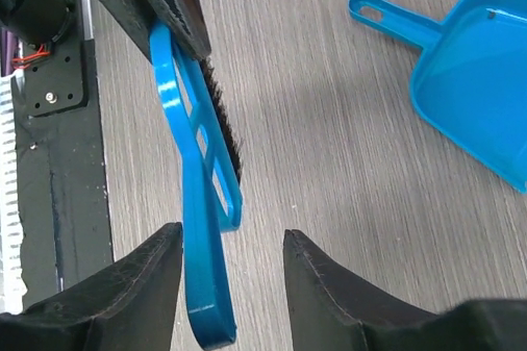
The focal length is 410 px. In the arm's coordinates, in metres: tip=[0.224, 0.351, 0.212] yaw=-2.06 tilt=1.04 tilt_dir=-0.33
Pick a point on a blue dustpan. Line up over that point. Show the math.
Blue dustpan: at (498, 81)
Where the gripper would land: (231, 234)
Offset right in the image ≈ 0.156 m
Offset up in the image ≈ 0.119 m
Image right, in the arm's axes = (cos(yaw), sin(yaw)) = (cos(-2.06), sin(-2.06)) = (-0.470, -0.883)
Image up, in the arm's axes = (-sin(yaw), cos(yaw)) = (0.883, -0.470)
Move = offset right × image right + offset up × image up = 0.156 × (-0.470, -0.883) + 0.119 × (0.883, -0.470) = (0.032, -0.194) m
New position = tip + move = (0.224, 0.351) + (0.032, -0.194) = (0.256, 0.157) m
Length of the move = √(0.032² + (-0.194)²) = 0.197 m
Lined up before the move (within 0.02 m)? 0.197 ≥ 0.02, so no
